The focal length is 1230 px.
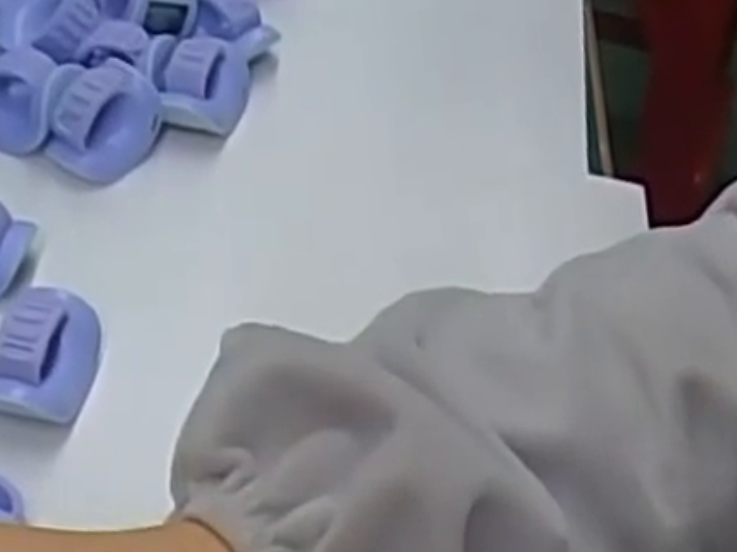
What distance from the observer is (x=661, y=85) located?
1.34 metres

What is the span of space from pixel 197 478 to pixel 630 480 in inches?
3.76

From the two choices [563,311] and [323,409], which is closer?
[323,409]

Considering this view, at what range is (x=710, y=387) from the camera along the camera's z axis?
28.6cm

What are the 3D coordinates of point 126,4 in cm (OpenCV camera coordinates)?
(-9.2, -10.4, 46.0)

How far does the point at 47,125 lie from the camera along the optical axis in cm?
41.9

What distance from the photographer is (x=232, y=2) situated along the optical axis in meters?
0.46

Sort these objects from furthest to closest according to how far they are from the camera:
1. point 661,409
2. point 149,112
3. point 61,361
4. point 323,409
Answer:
point 149,112
point 61,361
point 661,409
point 323,409

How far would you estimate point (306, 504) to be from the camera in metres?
0.25

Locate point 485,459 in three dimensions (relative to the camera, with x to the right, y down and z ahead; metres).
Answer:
(0.023, 0.036, 0.245)

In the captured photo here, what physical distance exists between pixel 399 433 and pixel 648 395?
0.241 ft

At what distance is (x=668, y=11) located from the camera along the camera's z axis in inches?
48.25

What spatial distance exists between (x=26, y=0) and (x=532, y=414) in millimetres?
277

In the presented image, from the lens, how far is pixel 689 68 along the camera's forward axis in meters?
1.34

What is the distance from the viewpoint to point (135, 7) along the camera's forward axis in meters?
0.45

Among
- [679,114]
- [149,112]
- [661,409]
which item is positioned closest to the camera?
[661,409]

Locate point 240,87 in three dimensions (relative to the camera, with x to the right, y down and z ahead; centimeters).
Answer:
(-4.8, -7.1, 45.5)

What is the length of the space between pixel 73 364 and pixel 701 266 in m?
0.18

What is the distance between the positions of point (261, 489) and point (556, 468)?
66mm

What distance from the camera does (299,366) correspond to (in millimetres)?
261

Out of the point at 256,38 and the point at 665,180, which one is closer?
the point at 256,38

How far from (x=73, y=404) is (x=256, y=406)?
11.0 cm

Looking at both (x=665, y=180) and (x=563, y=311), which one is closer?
(x=563, y=311)
